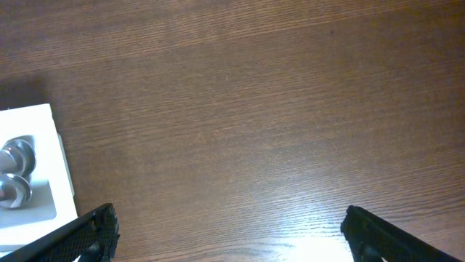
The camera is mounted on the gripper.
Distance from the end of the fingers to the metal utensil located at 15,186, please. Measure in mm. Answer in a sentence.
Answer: From the end effector fingertips to the metal utensil located at 15,186 it is 276 mm.
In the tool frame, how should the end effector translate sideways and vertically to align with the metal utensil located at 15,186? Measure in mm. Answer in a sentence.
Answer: The sideways and vertical offset from the gripper's axis to the metal utensil located at 15,186 is 229 mm to the left and 86 mm down.
